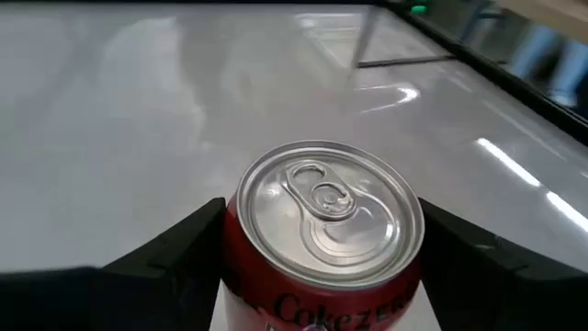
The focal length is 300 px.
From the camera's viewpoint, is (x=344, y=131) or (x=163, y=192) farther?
(x=344, y=131)

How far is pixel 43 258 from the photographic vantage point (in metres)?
0.184

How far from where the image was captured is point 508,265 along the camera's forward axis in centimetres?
6.3

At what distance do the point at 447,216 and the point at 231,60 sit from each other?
0.359 m

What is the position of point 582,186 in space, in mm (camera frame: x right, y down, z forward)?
(307, 22, 311)

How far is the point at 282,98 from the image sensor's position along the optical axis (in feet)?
1.123

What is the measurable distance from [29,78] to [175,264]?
0.361 meters

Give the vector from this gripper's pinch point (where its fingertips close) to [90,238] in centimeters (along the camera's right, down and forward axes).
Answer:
(-14.5, 3.0, 8.8)

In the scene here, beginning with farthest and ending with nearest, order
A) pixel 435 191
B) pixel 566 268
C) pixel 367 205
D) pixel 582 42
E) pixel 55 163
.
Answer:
pixel 435 191 > pixel 55 163 > pixel 582 42 > pixel 367 205 > pixel 566 268

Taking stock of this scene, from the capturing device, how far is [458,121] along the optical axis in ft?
1.193

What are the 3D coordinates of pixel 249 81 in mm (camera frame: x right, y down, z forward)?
(-51, -101, 359)

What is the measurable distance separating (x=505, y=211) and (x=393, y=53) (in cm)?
30.4

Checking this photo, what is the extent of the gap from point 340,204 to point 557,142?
419 millimetres

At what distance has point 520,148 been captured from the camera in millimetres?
344

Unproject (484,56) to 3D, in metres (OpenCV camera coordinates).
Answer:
(0.308, -0.174, 0.472)

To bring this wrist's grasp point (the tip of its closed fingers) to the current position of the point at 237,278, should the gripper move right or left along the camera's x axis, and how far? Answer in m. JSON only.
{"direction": "left", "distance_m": 0.025}

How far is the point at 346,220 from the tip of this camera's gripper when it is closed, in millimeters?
26

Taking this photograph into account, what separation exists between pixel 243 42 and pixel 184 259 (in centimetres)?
41.3

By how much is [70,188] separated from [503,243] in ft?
0.866

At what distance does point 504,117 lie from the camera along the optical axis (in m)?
0.387

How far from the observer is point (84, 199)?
217mm

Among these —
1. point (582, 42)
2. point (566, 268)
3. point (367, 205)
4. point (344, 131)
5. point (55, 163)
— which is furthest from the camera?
point (344, 131)

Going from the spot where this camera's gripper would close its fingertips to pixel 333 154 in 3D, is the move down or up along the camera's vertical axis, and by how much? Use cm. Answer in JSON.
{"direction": "up", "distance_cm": 2.2}

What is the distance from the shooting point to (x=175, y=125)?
11.24 inches

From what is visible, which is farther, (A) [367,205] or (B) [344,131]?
(B) [344,131]

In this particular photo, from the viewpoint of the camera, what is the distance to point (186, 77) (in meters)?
0.344

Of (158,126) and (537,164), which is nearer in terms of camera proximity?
(158,126)
